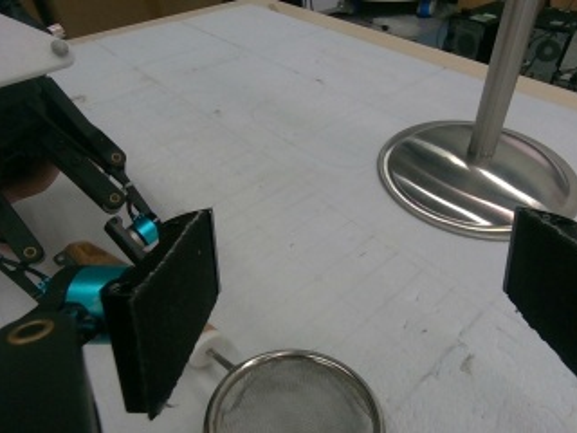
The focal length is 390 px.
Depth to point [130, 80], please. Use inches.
18.1
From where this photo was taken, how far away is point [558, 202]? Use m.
0.249
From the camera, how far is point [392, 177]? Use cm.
28.6
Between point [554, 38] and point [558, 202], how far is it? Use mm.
1532
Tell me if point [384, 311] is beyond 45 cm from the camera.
Nope.
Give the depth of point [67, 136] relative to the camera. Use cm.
20.7
